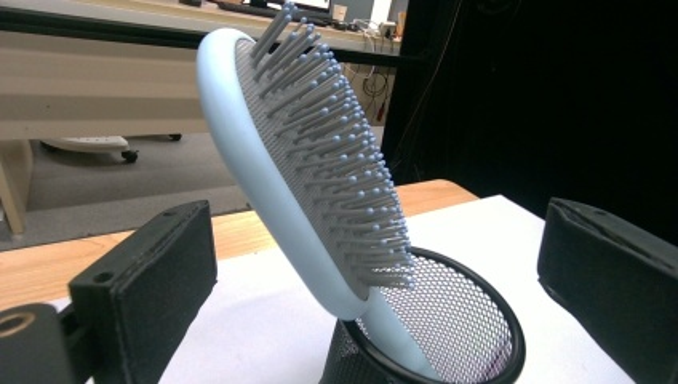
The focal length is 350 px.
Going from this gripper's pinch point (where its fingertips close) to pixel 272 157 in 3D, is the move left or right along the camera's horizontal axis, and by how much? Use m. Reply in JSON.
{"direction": "left", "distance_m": 0.028}

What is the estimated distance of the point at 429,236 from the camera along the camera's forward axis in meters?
0.398

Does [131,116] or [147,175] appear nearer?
[131,116]

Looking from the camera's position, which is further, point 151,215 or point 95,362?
point 151,215

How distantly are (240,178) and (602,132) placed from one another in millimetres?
1251

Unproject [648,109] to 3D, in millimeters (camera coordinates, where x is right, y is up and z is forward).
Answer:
(836, 223, 932)

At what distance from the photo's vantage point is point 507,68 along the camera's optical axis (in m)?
1.262

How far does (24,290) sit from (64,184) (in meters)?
1.447

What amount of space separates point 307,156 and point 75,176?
1.764m

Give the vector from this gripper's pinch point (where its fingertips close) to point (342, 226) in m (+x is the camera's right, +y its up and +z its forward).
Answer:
(-0.008, -0.004, -0.002)

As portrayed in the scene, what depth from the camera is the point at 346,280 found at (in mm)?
117

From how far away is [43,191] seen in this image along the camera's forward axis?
1.351 meters

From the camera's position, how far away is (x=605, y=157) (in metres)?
1.030

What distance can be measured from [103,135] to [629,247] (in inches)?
54.40

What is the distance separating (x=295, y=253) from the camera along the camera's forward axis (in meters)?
0.108

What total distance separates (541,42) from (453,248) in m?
1.086

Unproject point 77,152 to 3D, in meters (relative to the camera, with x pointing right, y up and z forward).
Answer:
(-1.242, 0.186, 1.631)

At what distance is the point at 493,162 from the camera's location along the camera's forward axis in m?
1.352

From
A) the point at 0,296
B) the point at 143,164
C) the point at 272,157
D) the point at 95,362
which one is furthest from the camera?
the point at 143,164

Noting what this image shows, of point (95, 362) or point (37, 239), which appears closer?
point (95, 362)

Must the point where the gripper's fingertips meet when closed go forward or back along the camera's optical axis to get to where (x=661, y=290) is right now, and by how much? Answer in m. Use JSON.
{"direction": "back", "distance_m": 0.051}

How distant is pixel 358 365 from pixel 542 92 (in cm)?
128.9

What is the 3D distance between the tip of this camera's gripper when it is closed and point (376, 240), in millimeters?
9

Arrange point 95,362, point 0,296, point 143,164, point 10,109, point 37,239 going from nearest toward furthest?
1. point 95,362
2. point 0,296
3. point 10,109
4. point 37,239
5. point 143,164

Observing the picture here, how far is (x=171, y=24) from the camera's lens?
1039mm

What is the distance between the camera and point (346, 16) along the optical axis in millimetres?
1810

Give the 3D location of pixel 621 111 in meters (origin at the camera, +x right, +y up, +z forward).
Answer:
(0.804, 0.231, 0.983)
